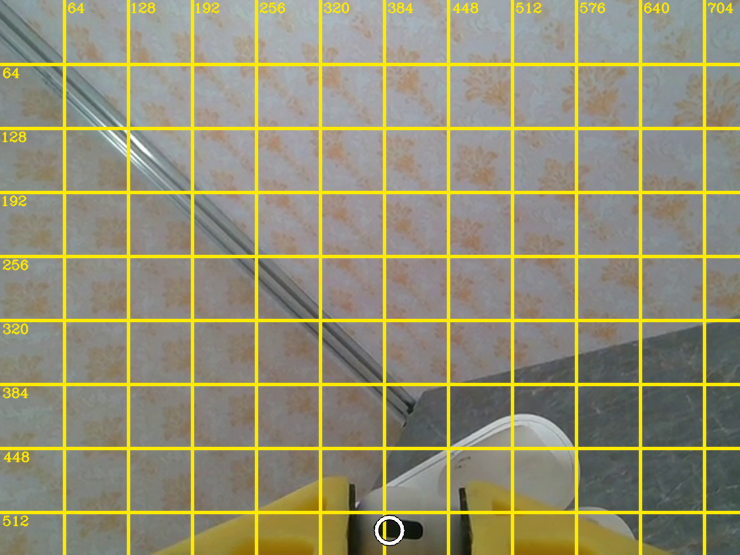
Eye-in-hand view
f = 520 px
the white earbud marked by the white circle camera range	8.3 centimetres.
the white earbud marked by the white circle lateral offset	Left by 0.4 centimetres.
